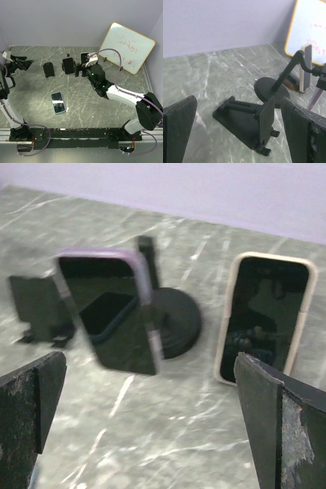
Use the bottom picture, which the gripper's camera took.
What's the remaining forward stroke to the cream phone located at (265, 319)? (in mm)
Around 116 mm to go.
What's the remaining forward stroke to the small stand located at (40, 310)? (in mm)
Around 181 mm to go.
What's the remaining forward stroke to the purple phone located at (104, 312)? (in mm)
Around 92 mm to go.
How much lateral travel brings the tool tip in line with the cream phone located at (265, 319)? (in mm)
Roughly 112 mm to the right.
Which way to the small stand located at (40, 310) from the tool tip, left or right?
Left, I think.
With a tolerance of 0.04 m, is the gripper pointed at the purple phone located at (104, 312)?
no
